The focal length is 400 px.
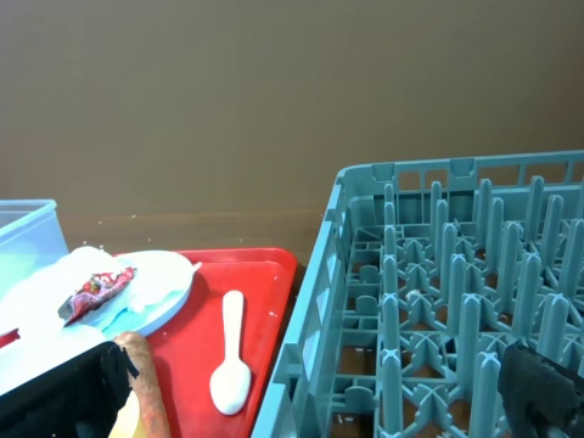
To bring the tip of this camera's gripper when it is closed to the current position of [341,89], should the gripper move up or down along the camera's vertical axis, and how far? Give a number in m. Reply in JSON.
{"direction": "up", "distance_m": 0.221}

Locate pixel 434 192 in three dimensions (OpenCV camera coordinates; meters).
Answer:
(0.160, -0.029, 0.434)

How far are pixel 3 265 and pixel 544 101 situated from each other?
27.90 inches

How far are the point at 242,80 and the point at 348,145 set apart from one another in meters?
0.184

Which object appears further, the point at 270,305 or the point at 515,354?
the point at 270,305

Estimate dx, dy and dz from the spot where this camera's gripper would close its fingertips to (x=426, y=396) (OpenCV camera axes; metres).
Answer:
(0.087, 0.086, 0.169)

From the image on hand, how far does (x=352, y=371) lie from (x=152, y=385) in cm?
16.1

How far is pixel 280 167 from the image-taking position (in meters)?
0.636

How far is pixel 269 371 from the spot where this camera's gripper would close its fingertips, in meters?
0.253

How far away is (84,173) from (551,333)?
29.06 inches

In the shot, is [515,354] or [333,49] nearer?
[515,354]

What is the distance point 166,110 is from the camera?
2.084 ft

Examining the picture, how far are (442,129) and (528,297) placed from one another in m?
0.327

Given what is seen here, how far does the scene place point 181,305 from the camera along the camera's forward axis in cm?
43.4

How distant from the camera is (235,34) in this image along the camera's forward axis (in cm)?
56.2

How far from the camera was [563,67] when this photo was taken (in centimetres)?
49.1

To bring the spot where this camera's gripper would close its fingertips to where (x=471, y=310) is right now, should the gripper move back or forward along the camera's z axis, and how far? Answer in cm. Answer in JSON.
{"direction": "forward", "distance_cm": 15.6}

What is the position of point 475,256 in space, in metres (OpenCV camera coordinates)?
(0.210, 0.042, 0.440)

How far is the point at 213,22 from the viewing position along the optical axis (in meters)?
0.561

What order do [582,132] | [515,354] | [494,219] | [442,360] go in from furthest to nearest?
[582,132], [494,219], [442,360], [515,354]

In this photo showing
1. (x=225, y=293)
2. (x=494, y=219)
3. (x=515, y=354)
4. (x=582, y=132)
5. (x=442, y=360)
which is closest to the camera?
(x=515, y=354)

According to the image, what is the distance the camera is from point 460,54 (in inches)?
20.08

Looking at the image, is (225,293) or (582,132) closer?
(225,293)

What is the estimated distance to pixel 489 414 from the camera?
221 millimetres

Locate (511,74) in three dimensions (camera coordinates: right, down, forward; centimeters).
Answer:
(29.3, -19.2, 50.8)

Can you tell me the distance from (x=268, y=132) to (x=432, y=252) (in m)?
0.310

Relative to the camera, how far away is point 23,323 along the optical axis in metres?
0.423
